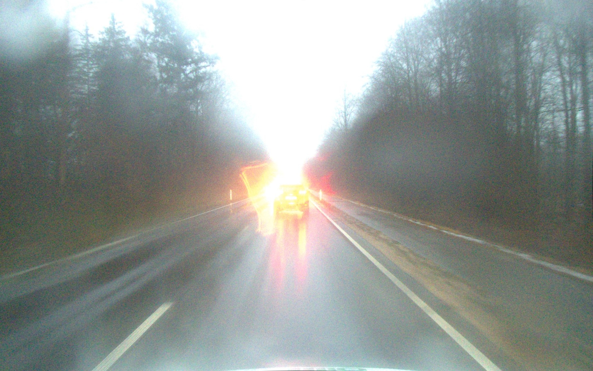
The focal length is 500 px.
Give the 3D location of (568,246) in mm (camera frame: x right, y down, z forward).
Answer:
(9672, 2222, 18045)

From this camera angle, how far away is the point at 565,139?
19.3 m

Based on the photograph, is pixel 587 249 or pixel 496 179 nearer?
pixel 587 249

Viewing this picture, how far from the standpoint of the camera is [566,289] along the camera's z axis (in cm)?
798

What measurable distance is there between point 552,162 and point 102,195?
2829 centimetres

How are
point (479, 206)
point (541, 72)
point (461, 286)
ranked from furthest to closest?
point (479, 206)
point (541, 72)
point (461, 286)

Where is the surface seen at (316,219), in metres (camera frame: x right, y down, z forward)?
(0.72, 1.63, 23.46)

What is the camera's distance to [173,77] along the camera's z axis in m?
66.0

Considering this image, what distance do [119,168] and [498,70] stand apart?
23551 mm

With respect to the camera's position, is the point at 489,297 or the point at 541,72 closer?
the point at 489,297

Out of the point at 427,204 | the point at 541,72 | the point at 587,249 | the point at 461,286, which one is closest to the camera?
the point at 461,286

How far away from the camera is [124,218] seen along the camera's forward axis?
29.2 m

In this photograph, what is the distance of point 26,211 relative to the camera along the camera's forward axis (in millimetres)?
21701

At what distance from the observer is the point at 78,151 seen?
31891 mm

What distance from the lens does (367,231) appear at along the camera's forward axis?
16.7 metres

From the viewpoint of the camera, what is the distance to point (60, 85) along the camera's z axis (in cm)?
3206

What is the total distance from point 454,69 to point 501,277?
2232 centimetres

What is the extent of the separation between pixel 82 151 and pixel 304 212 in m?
16.9

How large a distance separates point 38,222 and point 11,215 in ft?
10.9

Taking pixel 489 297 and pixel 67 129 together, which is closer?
pixel 489 297

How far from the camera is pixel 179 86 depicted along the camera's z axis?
210 feet

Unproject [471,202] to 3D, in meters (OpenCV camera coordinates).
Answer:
(8.42, 0.92, 24.67)

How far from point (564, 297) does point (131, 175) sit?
3108 centimetres
